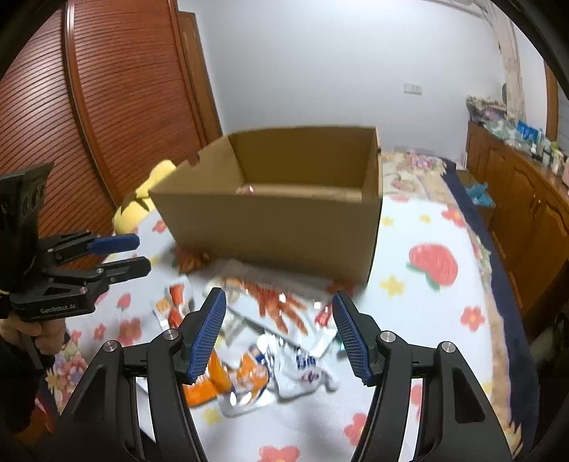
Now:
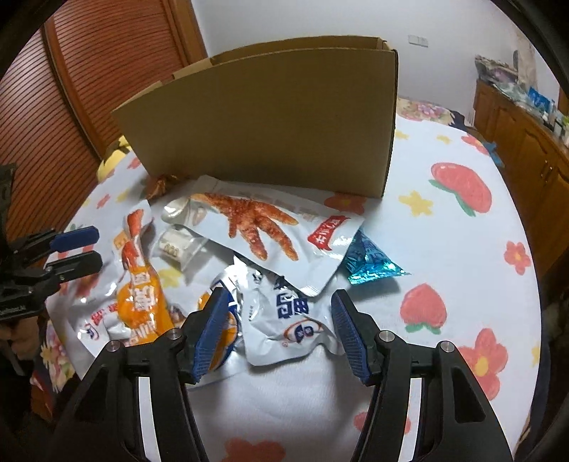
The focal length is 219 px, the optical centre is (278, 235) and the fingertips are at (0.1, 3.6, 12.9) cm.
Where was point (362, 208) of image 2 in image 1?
[352, 292]
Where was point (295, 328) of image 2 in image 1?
[308, 374]
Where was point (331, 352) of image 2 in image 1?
[330, 389]
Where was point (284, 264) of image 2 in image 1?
[299, 337]
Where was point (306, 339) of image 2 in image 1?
[314, 381]
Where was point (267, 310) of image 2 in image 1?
[290, 365]
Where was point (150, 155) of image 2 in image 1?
[184, 234]
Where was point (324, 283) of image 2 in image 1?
[325, 348]
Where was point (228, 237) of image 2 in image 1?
[259, 316]
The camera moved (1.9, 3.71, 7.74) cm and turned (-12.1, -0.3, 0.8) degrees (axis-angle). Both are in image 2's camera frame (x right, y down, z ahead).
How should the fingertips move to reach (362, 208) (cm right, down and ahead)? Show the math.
Same point in image 1: (352, 292)
Lens distortion: too large to triangulate
Depth ≈ 17.1 cm
Right of the camera ≈ 6.9 cm
Down from the camera ≈ -2.3 cm
Offset = (right, down, depth) − fingertips = (6.9, -2.3, 17.1) − (0.1, 3.6, 12.9) = (6.8, -5.9, 4.2) cm
Would closing now pinch that exact spot? no
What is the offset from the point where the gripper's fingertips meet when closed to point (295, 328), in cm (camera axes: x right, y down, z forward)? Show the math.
Same point in image 1: (308, 374)
Lens distortion: too large to triangulate
Depth ≈ 11.0 cm
Right of the camera ≈ 0.9 cm
Down from the camera ≈ 5.0 cm
Offset = (right, down, depth) − fingertips = (0.9, 5.0, 11.0) − (0.1, 3.6, 12.9) = (0.8, 1.4, -1.9) cm
Would closing now pinch that exact spot? yes
